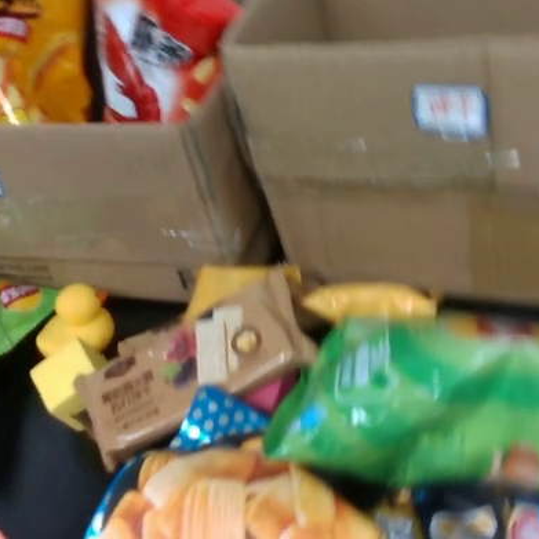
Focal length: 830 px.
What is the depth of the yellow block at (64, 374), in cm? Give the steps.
Real span ≈ 4.8 cm
Edges: (52, 413), (77, 339)
Span in the image = √((77 − 52)² + (413 − 339)²) = 78 px
Distance = focal length × real span ÷ span in the image = 830 × 4.8 ÷ 78 = 51.1 cm
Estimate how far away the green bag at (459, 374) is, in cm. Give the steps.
Real span ≈ 8.1 cm
Edges: (456, 478), (462, 317)
Span in the image = √((462 − 456)² + (478 − 317)²) = 161 px
Distance = focal length × real span ÷ span in the image = 830 × 8.1 ÷ 161 = 41.8 cm
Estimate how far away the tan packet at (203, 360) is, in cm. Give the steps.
Real span ≈ 12.6 cm
Edges: (92, 421), (292, 312)
Span in the image = √((292 − 92)² + (421 − 312)²) = 228 px
Distance = focal length × real span ÷ span in the image = 830 × 12.6 ÷ 228 = 45.9 cm
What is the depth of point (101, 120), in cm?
67.3
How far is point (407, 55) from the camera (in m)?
0.44
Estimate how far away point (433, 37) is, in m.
0.62
